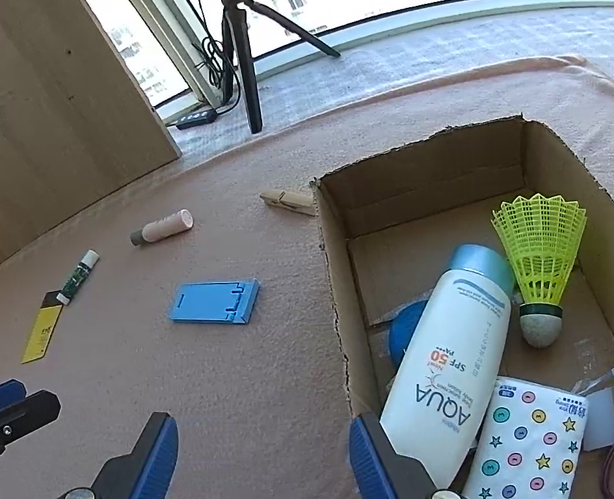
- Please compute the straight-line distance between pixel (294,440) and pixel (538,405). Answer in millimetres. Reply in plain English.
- The straight-line distance between pixel (294,440) and pixel (538,405) is 145 millimetres.
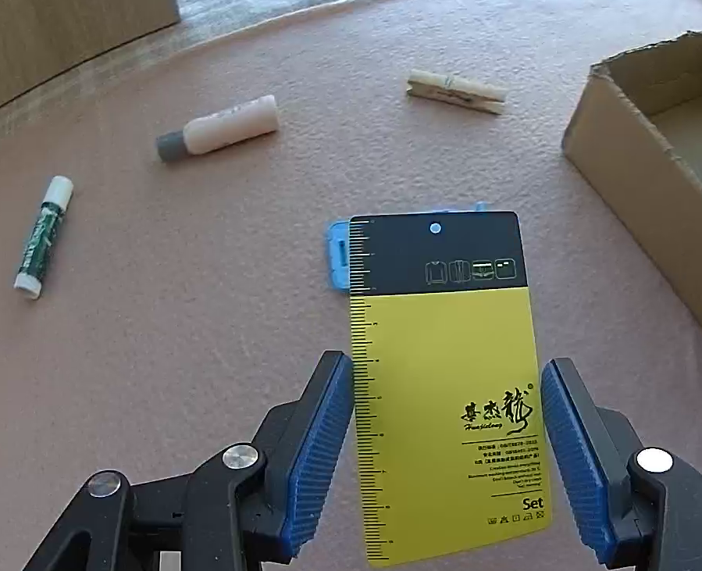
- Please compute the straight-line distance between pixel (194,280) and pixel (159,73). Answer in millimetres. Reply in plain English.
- The straight-line distance between pixel (194,280) and pixel (159,73) is 170 millimetres.
